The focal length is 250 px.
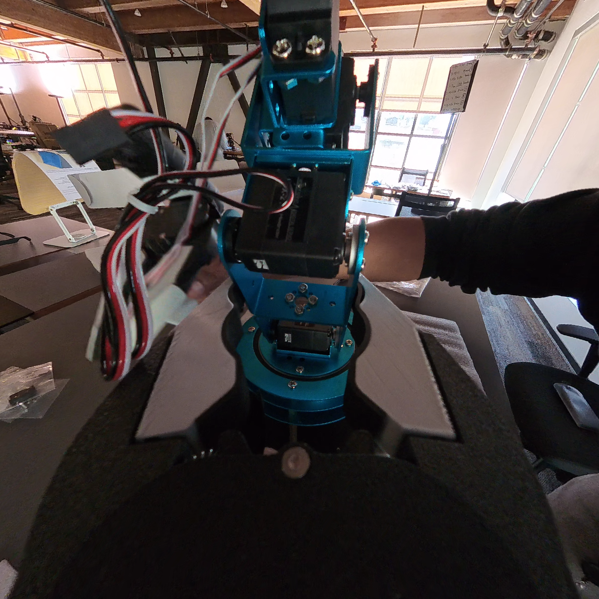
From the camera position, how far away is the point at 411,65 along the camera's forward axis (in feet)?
15.68

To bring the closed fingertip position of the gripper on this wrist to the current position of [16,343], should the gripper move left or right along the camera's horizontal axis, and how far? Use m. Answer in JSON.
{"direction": "left", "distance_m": 0.337}

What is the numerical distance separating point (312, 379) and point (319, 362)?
0.02 metres

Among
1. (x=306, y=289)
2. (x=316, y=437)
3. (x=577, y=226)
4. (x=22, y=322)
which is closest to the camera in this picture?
(x=306, y=289)

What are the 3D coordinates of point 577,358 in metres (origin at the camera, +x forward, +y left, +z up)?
(1.863, -2.062, -0.436)

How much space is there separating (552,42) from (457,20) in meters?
1.49

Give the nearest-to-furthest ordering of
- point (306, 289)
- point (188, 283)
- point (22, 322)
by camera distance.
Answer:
point (306, 289), point (188, 283), point (22, 322)

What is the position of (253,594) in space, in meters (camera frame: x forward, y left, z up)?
(0.037, 0.007, -0.043)

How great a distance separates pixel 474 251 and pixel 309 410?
0.918ft

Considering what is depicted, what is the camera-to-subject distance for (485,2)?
365.1 centimetres

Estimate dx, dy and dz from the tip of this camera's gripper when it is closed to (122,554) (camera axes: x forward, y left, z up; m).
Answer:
(-0.113, 0.028, -0.055)

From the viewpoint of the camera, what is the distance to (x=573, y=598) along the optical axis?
0.04 meters

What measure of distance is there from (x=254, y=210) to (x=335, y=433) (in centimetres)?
20.4

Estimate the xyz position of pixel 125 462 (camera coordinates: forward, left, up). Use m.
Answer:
(0.055, 0.038, -0.036)

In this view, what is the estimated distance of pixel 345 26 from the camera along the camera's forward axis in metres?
4.72

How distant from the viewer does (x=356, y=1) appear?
4.02 metres

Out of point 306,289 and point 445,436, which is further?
point 306,289

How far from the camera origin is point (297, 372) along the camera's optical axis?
176 millimetres

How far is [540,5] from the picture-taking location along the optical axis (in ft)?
10.27

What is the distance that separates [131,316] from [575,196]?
0.41 metres

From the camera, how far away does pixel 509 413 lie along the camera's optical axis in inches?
10.39

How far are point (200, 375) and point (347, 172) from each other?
9.6cm

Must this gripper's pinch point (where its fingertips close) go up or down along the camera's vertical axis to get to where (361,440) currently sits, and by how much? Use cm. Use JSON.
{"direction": "down", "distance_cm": 4.7}

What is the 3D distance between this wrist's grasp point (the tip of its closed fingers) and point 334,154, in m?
0.07

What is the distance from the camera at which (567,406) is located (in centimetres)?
102.4

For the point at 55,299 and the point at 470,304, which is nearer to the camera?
the point at 55,299

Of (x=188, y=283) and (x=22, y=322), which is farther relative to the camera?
(x=22, y=322)
